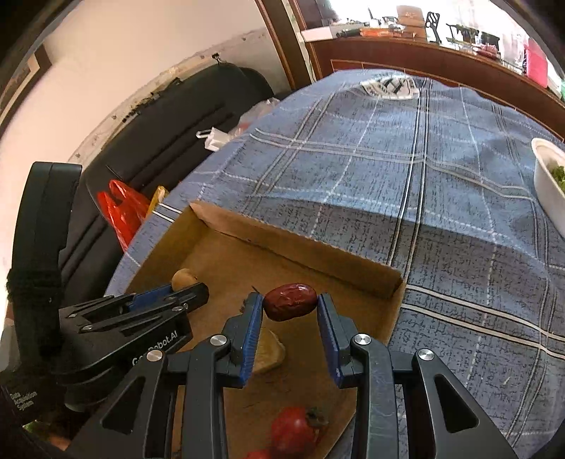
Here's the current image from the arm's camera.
**checking depth order, the spot at pixel (343, 141) or the dark red date at (290, 301) nearer the camera?**
The dark red date at (290, 301).

**Would the tray at (293, 247) be more than 5 inches from the camera in this shot?**
Yes.

**Where along the depth axis is the red tomato at (293, 429), counting from the camera in inches?**
About 3.3 inches.

**As seen in the photo, which lies farther from the camera: the pale fruit at (270, 350) or the spot at pixel (247, 246)?**
The spot at pixel (247, 246).

**Where along the depth axis is the spot at pixel (409, 137), counting from the camera in inches?**
About 8.5 inches.

